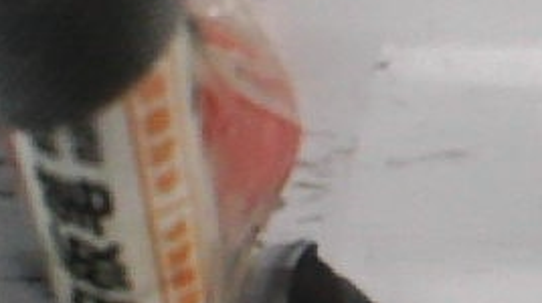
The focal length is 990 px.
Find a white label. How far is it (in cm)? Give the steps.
Pixel: (120, 196)
Edge pixels: (39, 235), (213, 207)
Apparent span = sqrt((213 - 39)**2 + (235 - 207)**2) = 176 px
Actual span ~ 1.6 cm
Depth = focal length * actual span / apparent span = 990 * 1.6 / 176 = 9.0 cm
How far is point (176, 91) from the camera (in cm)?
8.3
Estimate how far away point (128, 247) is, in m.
0.087
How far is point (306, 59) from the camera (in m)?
0.102
